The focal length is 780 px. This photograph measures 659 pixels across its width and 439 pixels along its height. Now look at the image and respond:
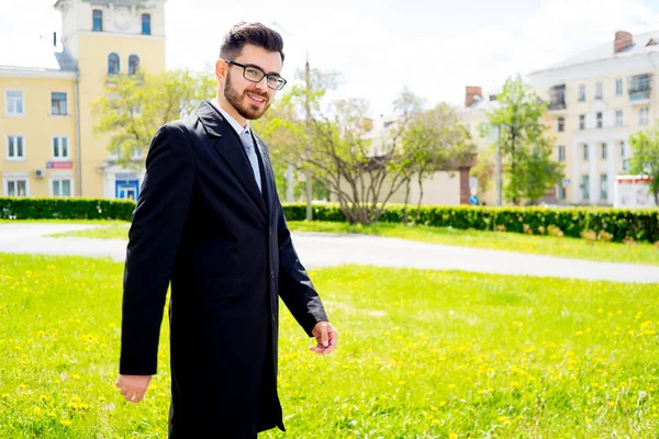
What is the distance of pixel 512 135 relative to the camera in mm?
54750

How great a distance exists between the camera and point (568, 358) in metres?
7.02

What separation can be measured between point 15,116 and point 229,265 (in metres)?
48.9

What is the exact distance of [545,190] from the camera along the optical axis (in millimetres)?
61438

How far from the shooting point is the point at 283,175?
44156 millimetres

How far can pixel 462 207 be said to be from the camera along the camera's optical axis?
91.9 ft

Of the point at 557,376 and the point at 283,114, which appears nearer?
the point at 557,376

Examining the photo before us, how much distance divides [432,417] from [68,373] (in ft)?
9.02

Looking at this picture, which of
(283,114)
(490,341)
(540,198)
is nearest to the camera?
(490,341)

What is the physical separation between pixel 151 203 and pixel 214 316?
47 centimetres

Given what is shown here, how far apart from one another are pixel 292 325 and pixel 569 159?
6188 centimetres

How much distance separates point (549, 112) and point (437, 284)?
58472mm

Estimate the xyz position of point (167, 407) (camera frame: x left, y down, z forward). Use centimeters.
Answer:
(107, 125, 520)

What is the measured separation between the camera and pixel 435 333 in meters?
8.10

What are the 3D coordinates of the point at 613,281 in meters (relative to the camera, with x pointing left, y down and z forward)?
(-4.66, 1.02, 12.87)

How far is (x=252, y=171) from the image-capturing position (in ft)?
9.78

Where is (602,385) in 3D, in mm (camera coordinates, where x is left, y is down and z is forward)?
(-2153, 1313, 6184)

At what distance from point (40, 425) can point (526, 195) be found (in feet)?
171

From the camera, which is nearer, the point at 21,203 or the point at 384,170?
the point at 384,170

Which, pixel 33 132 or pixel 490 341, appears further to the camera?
pixel 33 132

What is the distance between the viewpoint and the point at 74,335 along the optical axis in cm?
709

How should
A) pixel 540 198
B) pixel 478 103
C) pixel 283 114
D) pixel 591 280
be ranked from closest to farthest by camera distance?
pixel 591 280 → pixel 283 114 → pixel 540 198 → pixel 478 103

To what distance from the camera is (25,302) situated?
27.8 ft
